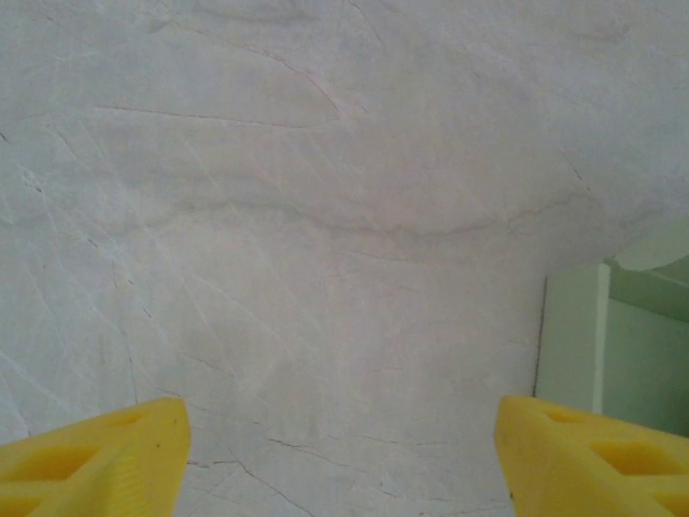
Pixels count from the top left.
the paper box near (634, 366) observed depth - 9.8 in
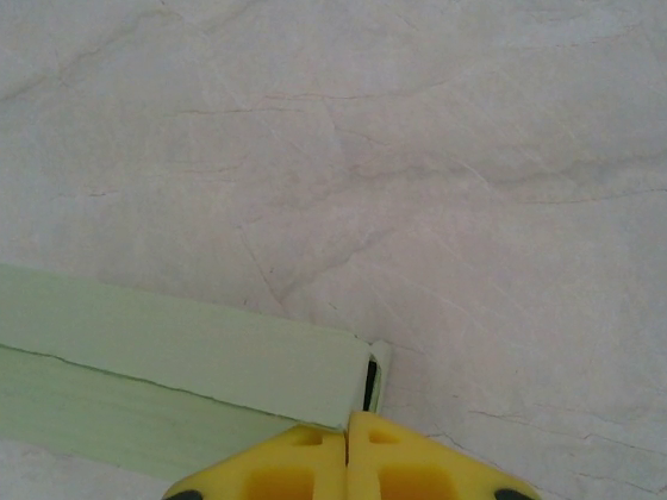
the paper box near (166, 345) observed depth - 4.3 in
